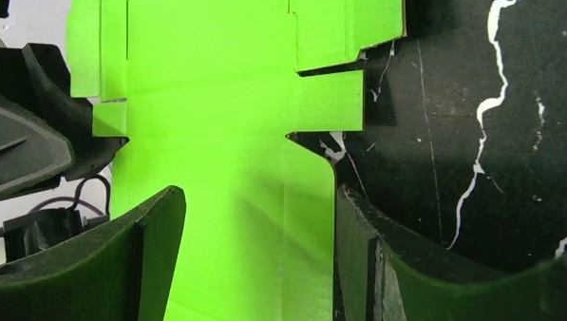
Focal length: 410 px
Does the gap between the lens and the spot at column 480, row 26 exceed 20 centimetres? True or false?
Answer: false
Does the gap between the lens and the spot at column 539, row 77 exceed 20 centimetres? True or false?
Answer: false
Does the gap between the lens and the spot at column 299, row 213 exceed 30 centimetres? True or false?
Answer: false
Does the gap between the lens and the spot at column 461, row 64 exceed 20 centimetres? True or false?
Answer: false
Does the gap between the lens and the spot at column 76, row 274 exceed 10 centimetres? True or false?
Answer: false
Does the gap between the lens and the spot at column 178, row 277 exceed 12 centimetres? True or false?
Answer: true
